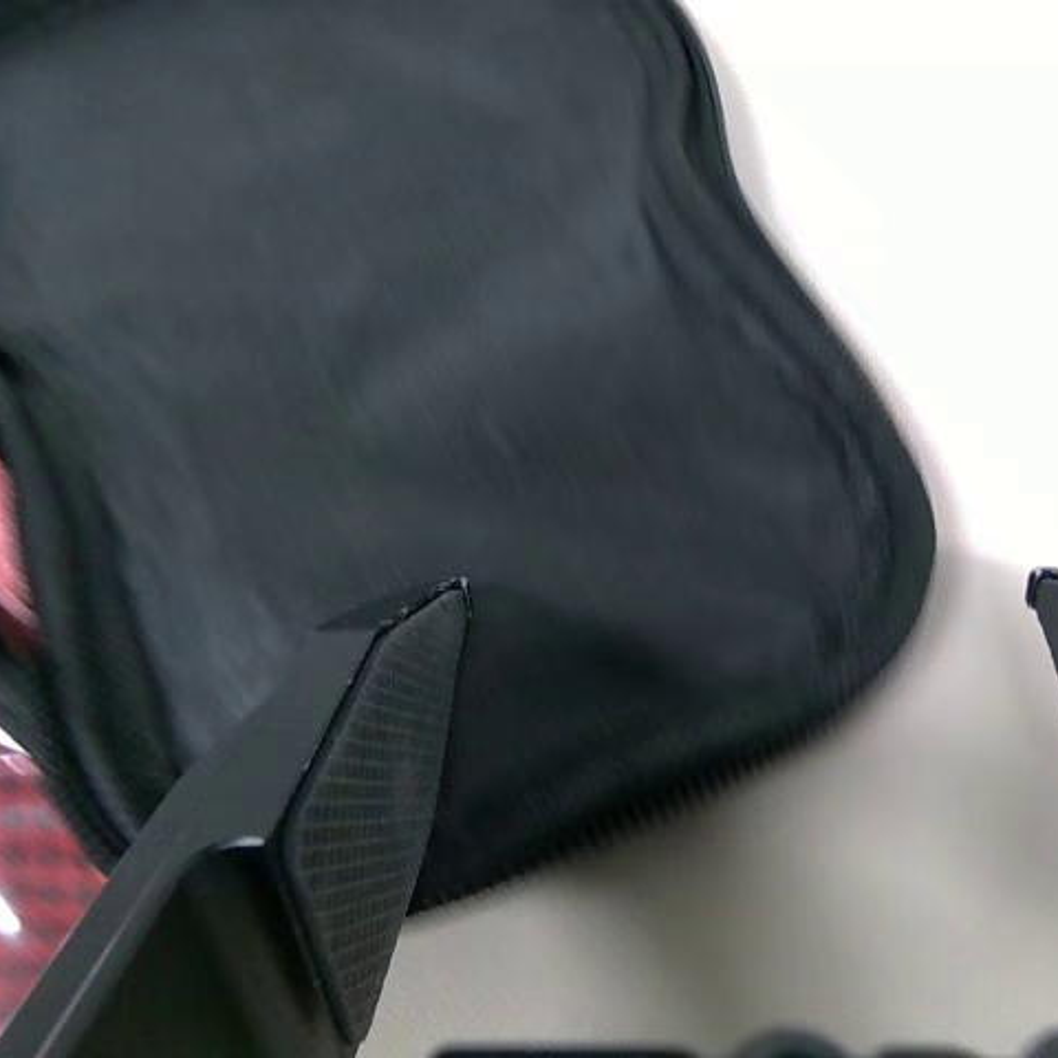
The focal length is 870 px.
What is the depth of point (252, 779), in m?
0.062
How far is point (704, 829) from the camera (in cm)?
10.4
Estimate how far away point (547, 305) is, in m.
0.140
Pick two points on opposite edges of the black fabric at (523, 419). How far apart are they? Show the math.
Real size ≈ 12.8 cm
Edges: (17, 484), (863, 377)
Size in pixels = √((863 − 17)² + (484 − 377)²) = 853 px
